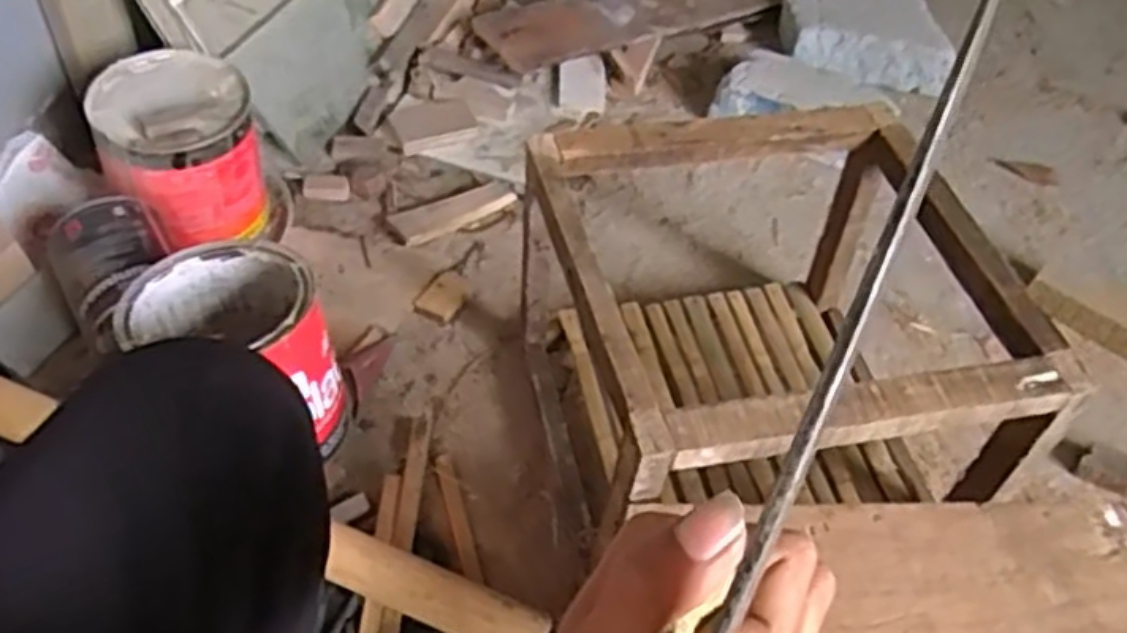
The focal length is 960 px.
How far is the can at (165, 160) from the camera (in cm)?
99.7
